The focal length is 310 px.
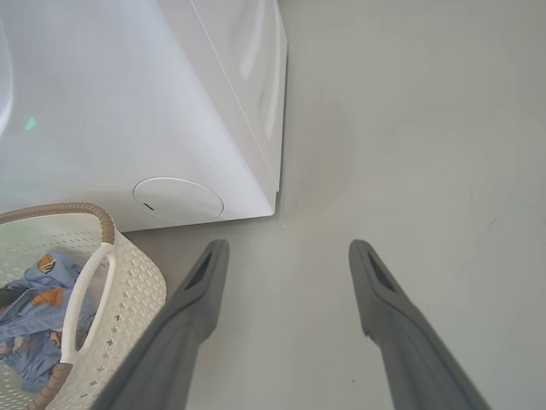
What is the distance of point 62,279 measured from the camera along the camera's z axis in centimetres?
39.3

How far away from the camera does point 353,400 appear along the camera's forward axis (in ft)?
0.95

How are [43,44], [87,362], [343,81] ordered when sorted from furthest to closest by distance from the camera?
[343,81] > [87,362] > [43,44]

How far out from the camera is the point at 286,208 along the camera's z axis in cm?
41.7

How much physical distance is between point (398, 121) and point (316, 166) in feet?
0.44

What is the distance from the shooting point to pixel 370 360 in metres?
0.30

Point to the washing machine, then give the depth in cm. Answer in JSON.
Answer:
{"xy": [131, 100], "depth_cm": 23.8}

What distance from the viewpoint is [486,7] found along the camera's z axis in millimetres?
486

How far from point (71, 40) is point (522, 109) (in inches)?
19.50

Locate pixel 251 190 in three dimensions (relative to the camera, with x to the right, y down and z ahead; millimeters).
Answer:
(-24, -17, 348)

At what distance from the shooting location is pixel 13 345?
1.148ft

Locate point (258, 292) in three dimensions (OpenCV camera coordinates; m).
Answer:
(-0.018, 0.106, 0.372)

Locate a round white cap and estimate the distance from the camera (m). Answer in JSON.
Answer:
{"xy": [178, 198], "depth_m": 0.373}

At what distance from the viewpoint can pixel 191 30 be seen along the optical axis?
0.22m

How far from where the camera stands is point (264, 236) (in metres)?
0.41

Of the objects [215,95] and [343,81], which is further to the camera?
[343,81]

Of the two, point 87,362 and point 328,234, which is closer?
point 87,362

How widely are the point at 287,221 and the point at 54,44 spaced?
297 millimetres

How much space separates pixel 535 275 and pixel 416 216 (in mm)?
125
